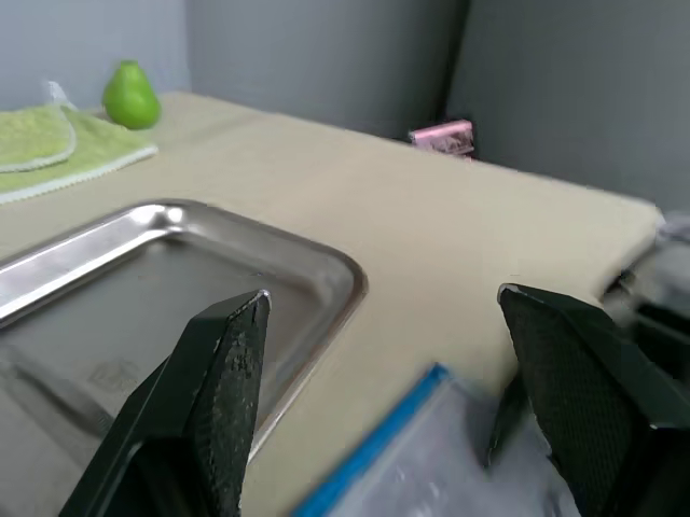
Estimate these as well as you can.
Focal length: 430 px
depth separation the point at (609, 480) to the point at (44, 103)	563 mm.
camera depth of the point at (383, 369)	253 mm.
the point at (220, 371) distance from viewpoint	69 mm.
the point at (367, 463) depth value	194 mm.
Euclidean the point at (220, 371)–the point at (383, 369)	196 mm.
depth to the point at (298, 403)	228 mm.
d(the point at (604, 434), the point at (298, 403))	182 mm.
